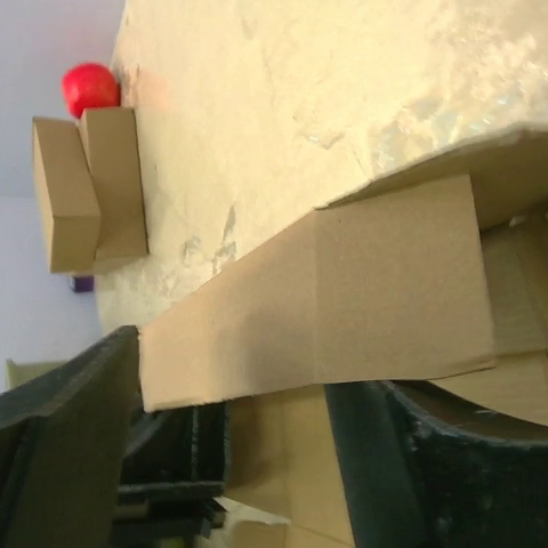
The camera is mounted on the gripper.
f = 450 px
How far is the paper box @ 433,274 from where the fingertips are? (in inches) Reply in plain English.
About 2.9 inches.
